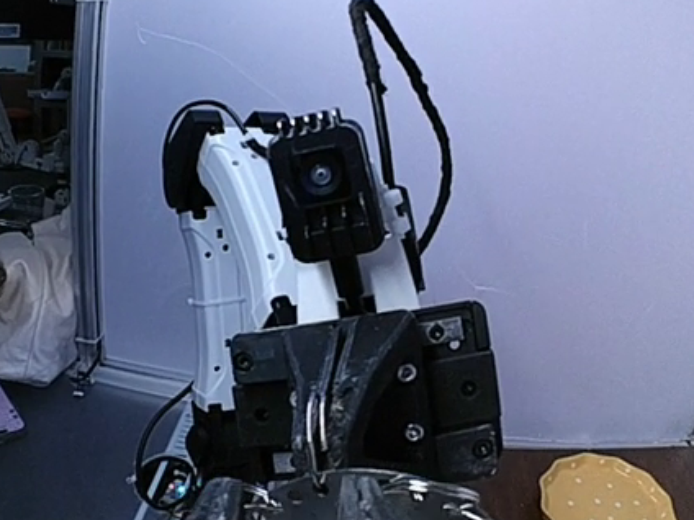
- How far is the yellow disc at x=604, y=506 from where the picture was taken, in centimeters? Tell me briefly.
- Looks like 63.0 cm.
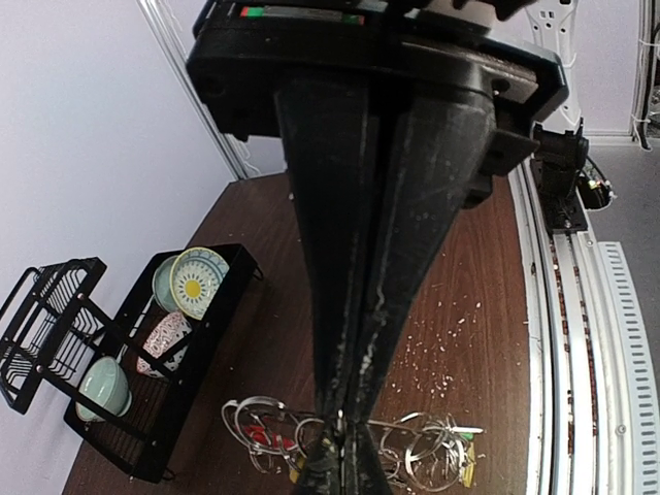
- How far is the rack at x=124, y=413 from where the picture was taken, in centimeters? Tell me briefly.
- Looks like 46.0 cm.
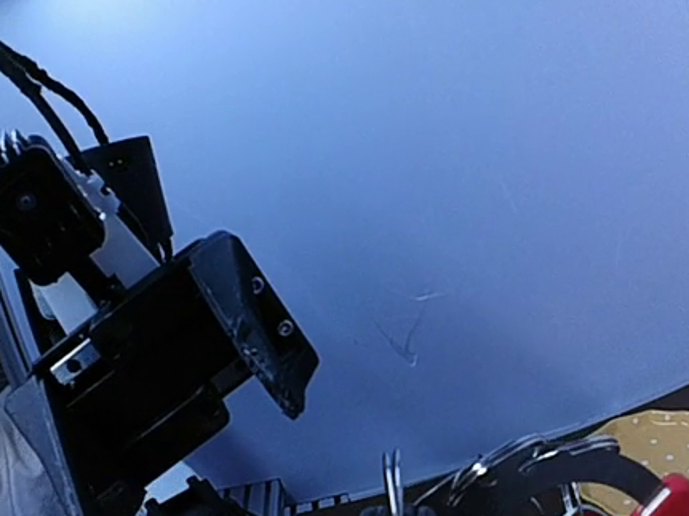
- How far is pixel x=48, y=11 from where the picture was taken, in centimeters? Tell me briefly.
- Looks like 54.9 cm.
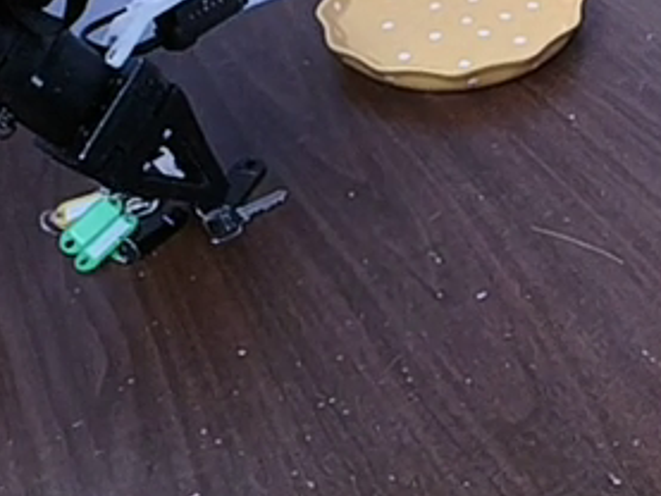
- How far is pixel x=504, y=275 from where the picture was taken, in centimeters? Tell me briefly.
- Looks like 41.5 cm.
